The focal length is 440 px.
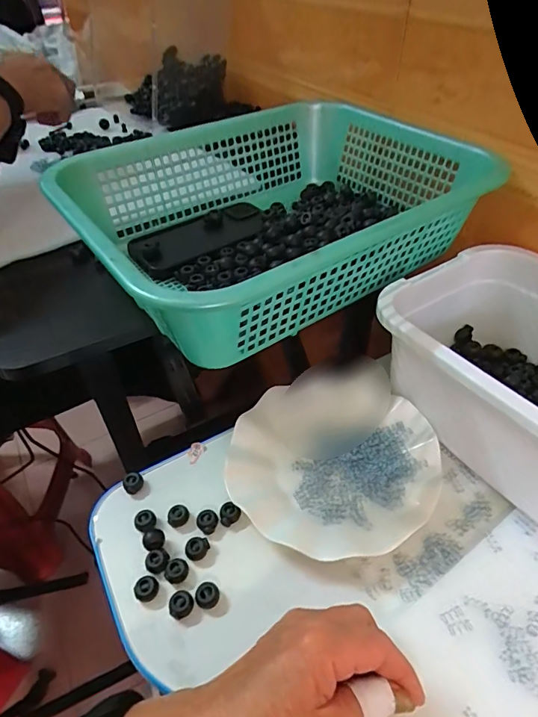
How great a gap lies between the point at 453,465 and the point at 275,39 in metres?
0.744

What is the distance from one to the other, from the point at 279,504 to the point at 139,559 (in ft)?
0.395

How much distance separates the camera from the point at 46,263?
0.512 m

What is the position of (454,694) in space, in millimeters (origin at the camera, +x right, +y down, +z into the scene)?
(119, 215, 284)

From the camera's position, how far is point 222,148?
54.1 centimetres

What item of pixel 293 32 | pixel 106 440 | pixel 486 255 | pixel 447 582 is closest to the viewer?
pixel 447 582

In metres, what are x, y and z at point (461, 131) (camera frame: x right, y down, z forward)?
(0.211, -0.250, 0.487)

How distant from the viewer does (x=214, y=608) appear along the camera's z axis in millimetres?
333

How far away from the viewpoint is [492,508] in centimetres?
38.5

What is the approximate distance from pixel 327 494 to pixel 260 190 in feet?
1.330

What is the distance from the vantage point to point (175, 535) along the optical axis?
14.80 inches

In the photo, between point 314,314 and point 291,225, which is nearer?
point 314,314

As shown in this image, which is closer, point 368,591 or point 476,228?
point 368,591

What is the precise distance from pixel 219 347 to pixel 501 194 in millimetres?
351

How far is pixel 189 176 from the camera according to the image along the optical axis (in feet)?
1.731

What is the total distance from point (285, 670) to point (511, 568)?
0.205 meters

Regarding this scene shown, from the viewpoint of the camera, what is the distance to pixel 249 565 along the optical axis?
0.357 metres

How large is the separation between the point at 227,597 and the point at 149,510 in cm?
9.7

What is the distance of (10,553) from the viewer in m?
0.906

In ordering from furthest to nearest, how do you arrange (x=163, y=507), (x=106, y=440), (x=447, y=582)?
(x=106, y=440) > (x=163, y=507) > (x=447, y=582)

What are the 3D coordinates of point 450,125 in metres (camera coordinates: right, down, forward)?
(0.204, -0.260, 0.497)

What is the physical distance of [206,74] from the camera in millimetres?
783

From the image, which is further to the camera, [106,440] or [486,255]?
[106,440]
